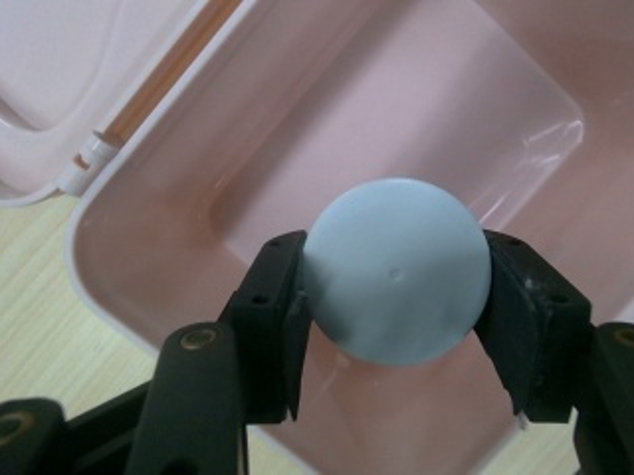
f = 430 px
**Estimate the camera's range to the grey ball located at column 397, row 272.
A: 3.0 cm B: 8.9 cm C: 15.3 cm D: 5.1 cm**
B: 8.9 cm

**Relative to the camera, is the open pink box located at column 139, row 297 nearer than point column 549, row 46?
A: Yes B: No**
A: Yes

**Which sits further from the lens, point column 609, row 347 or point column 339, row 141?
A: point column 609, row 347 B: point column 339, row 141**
B: point column 339, row 141

